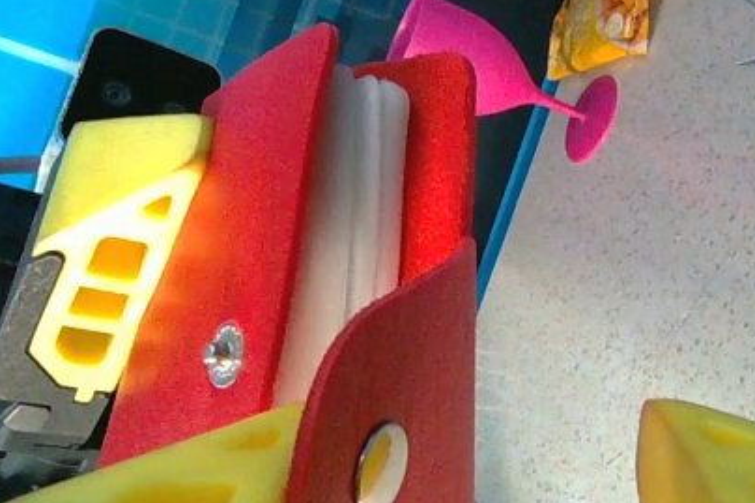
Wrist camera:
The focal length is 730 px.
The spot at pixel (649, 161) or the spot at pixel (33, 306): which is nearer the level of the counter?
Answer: The spot at pixel (649, 161).
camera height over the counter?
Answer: 0.246 m.
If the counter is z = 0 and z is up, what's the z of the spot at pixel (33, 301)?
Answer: 0.274 m.
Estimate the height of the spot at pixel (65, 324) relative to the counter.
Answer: 0.267 m.
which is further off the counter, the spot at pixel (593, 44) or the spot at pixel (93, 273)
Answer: The spot at pixel (93, 273).
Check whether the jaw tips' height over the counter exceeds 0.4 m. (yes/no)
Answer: No.
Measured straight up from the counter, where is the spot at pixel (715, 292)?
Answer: 0.000 m.
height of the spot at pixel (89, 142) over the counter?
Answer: 0.276 m.
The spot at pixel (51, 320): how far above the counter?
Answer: 0.270 m.
